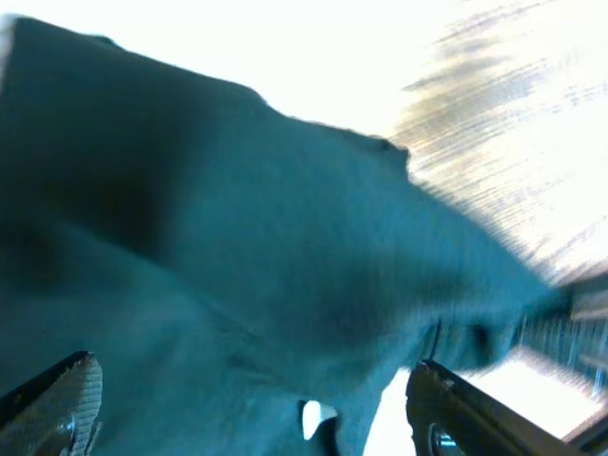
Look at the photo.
Q1. How far off is the black fabric at x=214, y=245 from the hand's fingertips? (in mm)
A1. 90

